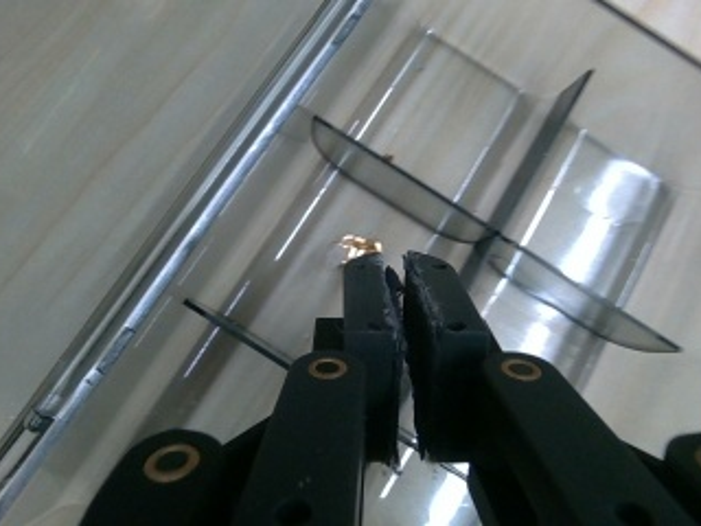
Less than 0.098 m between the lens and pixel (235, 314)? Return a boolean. false
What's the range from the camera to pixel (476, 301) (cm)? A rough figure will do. 15 cm
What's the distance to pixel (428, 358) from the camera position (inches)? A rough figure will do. 3 in
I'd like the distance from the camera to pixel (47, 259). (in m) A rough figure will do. 0.14 m
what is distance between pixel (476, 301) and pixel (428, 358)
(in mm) 76 mm
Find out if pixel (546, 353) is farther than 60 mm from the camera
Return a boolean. true
